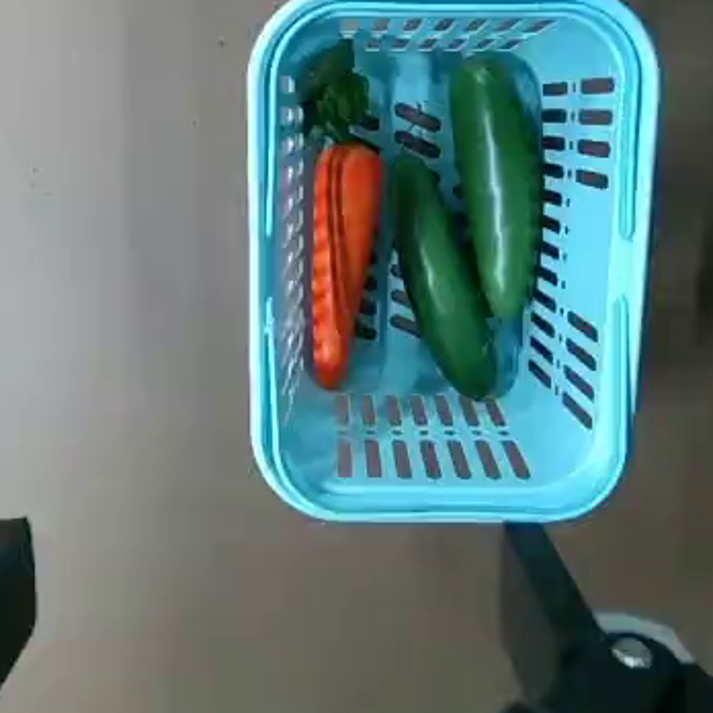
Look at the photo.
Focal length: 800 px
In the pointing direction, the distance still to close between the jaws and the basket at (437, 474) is 0.28m.
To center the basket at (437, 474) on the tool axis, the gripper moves 0.08m to the right and 0.11m down.
